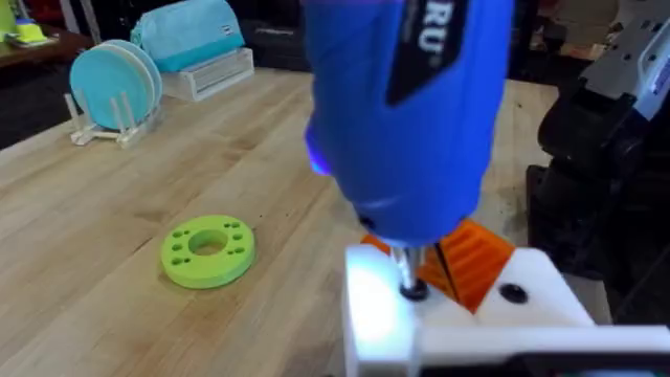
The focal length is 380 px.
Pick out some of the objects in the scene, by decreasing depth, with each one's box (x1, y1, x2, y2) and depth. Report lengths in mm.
- white dish rack: [161, 48, 254, 102]; 699 mm
- teal pouch: [131, 0, 244, 72]; 673 mm
- white plastic bracket: [65, 91, 160, 149]; 572 mm
- light blue plate: [105, 40, 163, 109]; 571 mm
- light blue plate: [70, 49, 152, 129]; 555 mm
- green plastic ring: [161, 216, 255, 289]; 387 mm

